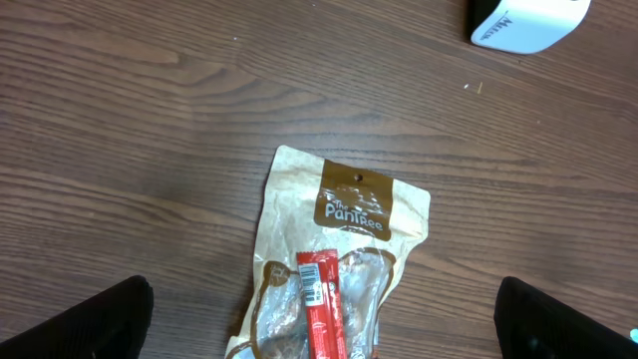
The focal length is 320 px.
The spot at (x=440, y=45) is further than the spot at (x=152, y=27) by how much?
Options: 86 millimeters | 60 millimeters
60 millimeters
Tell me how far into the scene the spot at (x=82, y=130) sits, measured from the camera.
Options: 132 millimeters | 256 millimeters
256 millimeters
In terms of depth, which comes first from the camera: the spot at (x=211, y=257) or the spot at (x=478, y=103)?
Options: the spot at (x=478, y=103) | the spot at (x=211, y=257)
the spot at (x=211, y=257)
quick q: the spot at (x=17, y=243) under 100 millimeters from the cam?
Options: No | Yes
No
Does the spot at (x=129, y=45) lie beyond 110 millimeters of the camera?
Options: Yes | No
Yes
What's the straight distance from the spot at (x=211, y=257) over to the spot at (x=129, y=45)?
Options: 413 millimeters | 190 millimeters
190 millimeters
